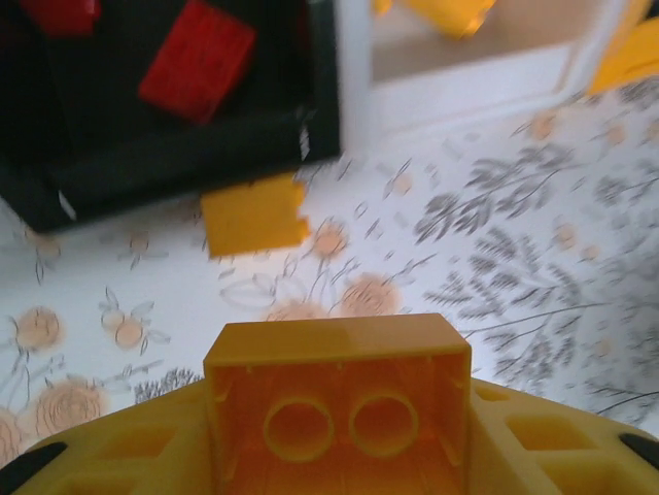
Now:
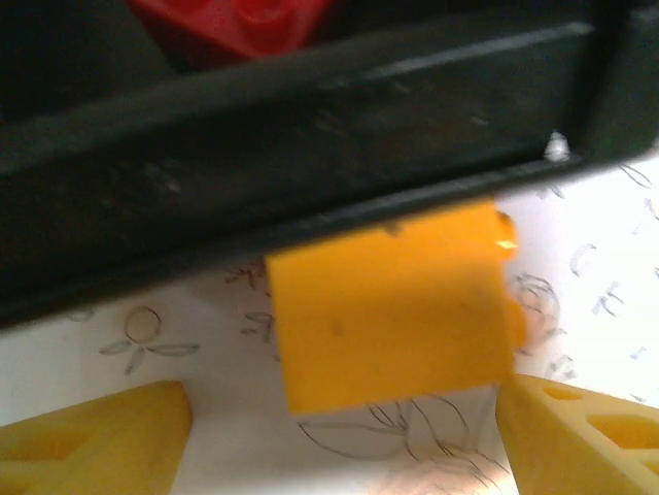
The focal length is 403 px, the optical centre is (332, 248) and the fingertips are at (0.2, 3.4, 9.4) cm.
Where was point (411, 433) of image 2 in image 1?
[277, 295]
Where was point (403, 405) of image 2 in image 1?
[272, 282]
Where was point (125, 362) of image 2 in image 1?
[130, 262]
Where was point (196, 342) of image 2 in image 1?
[166, 251]
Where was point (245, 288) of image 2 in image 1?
[192, 225]
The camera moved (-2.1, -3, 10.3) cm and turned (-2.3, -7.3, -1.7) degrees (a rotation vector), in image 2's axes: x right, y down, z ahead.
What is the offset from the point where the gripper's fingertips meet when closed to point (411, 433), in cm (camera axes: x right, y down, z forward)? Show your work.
Same point in image 1: (277, 295)
Lens distortion: small
With the camera's turn undone = (277, 295) rotated by (2.3, 7.3, 1.7) degrees = (328, 277)
Shift in y = 277 - 433 = -156 px
Pixels from centre = 277 - 248 = 29 px
Depth = (focal length * move down - pixels from centre * move ahead) / shift = (403 * (-3) - 29 * 10.3) / (-156) = (-1209 - 298.7) / (-156) = -1507.7 / (-156) = 9.7 cm
Right of the camera = (x - centre x) * depth / focal length = (411 - 332) * 9.7 / 403 = 1.9 cm
Down from the camera = (y - centre y) * depth / focal length = (433 - 248) * 9.7 / 403 = 4.5 cm
From the fingertips = (right, down, depth) - fingertips = (1.9, 4.5, 9.7) - (0.2, 3.4, 9.4) = (1.7, 1.1, 0.3) cm
Between the fingers? maybe
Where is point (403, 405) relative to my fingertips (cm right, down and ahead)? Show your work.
Same point in image 1: (272, 282)
Lens distortion: small
With the camera's turn undone = (272, 282) rotated by (2.3, 7.3, 1.7) degrees = (323, 264)
Shift in y = 264 - 405 = -141 px
Pixels from centre = 264 - 248 = 16 px
Depth = (focal length * move down - pixels from centre * move ahead) / shift = (403 * (-3) - 16 * 10.3) / (-141) = (-1209 - 164.8) / (-141) = -1373.8 / (-141) = 9.7 cm
Right of the camera = (x - centre x) * depth / focal length = (403 - 332) * 9.7 / 403 = 1.7 cm
Down from the camera = (y - centre y) * depth / focal length = (405 - 248) * 9.7 / 403 = 3.8 cm
From the fingertips = (right, down, depth) - fingertips = (1.7, 3.8, 9.7) - (0.2, 3.4, 9.4) = (1.5, 0.4, 0.3) cm
Between the fingers? yes
